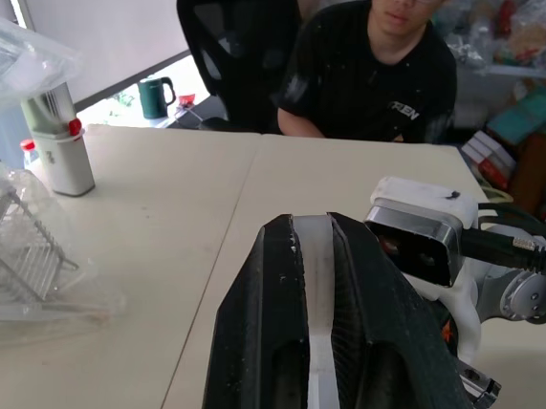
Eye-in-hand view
### So how far away from us is the point at (x=485, y=389) in this picture?
160 millimetres.

### So how far away from us is the point at (x=440, y=187) in this picture?
172 millimetres.

### So how far away from us is the point at (x=297, y=297) in this picture?
66 millimetres.

